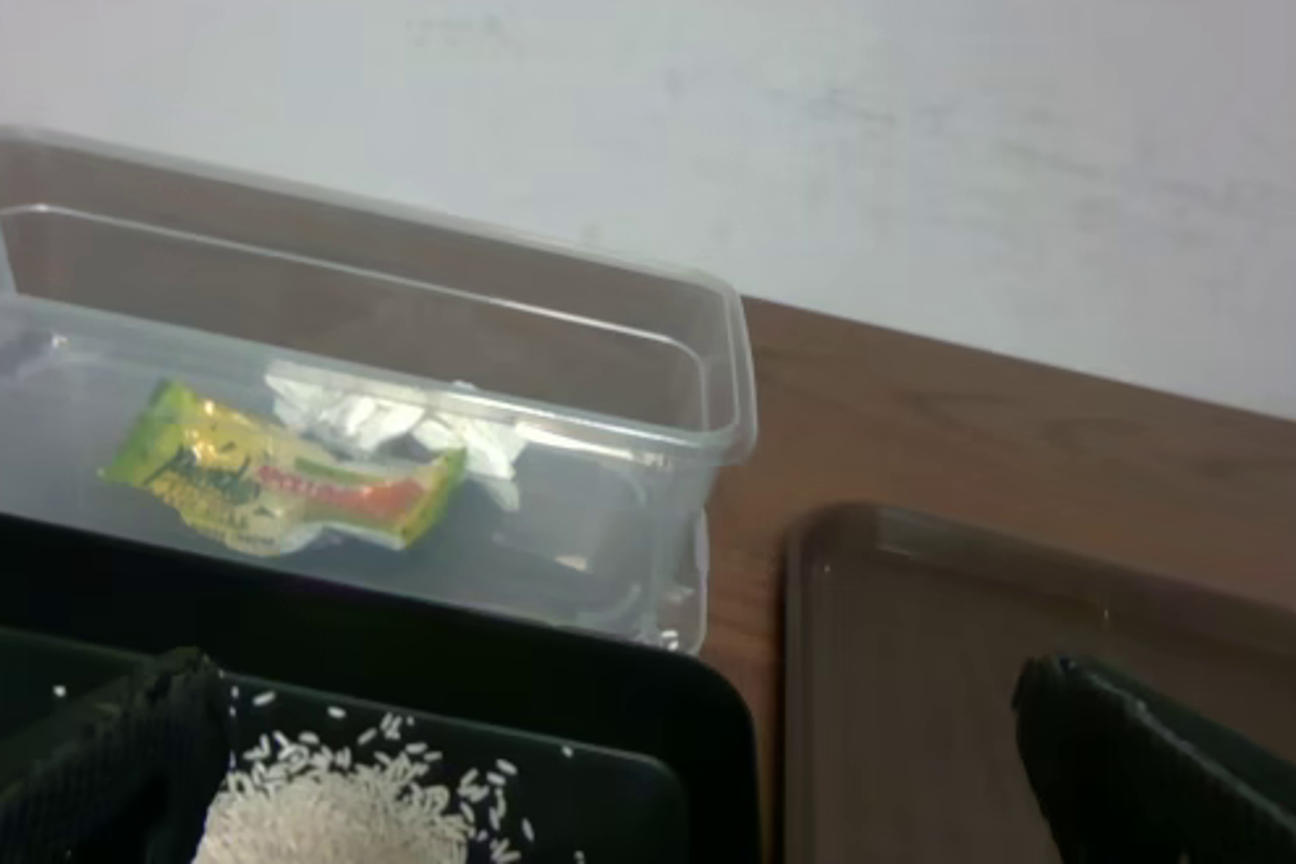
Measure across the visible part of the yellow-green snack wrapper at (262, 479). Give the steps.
Actual size ≈ 10.4 cm
Endpoints: (120, 445), (436, 522)
Apparent size = sqrt((436 - 120)^2 + (522 - 445)^2) = 325 px
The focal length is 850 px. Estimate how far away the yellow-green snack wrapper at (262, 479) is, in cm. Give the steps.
Depth = focal length * actual size / apparent size = 850 * 10.4 / 325 = 27.2 cm
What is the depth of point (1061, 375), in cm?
60.5
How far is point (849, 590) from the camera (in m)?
0.36
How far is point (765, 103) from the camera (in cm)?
56.4
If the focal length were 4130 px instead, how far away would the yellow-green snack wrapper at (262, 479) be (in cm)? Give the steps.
Depth = focal length * actual size / apparent size = 4130 * 10.4 / 325 = 132.2 cm
